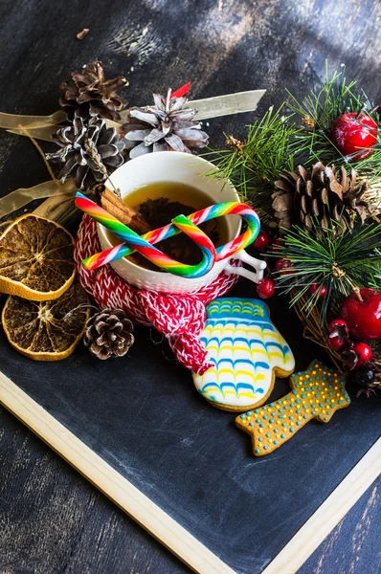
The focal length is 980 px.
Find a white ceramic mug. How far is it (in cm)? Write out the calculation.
Position in the image: (196, 180)
Edges: (152, 153), (204, 285)
Size in pixels = √((204 − 152)² + (285 − 153)²) = 142 px
Actual size ≈ 9.3 cm
Distance from the camera = focal length × actual size / size in pixels = 980 × 9.3 / 142 = 64.2 cm
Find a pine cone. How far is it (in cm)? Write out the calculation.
Position in the image: (320, 198)
Edges: (272, 197), (371, 206)
Size in pixels = √((371 − 272)² + (206 − 197)²) = 99 px
Actual size ≈ 6.2 cm
Distance from the camera = focal length × actual size / size in pixels = 980 × 6.2 / 99 = 61.4 cm
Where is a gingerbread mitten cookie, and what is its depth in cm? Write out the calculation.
Position in the image: (241, 354)
Edges: (240, 410), (243, 299)
Size in pixels = √((243 − 240)² + (410 − 299)²) = 111 px
Actual size ≈ 7.4 cm
Distance from the camera = focal length × actual size / size in pixels = 980 × 7.4 / 111 = 65.3 cm
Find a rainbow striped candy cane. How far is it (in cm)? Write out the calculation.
Position in the image: (175, 230)
Edges: (83, 260), (257, 220)
Size in pixels = √((257 − 83)² + (260 − 220)²) = 179 px
Actual size ≈ 11.0 cm
Distance from the camera = focal length × actual size / size in pixels = 980 × 11.0 / 179 = 60.2 cm
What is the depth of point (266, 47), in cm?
76.3
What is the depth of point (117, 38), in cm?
75.5
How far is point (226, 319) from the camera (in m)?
0.663
